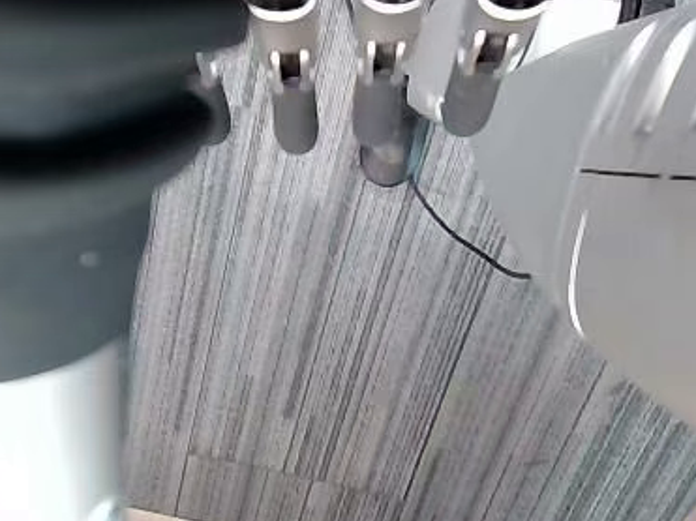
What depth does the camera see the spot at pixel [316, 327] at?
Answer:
68.2 cm.
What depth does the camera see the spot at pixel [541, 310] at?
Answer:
71.2 cm.
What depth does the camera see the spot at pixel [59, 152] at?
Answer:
5.7 cm.
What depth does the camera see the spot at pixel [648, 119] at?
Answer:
16.8 cm.
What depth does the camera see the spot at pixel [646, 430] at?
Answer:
76.0 cm.
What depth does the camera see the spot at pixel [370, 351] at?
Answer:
70.0 cm.
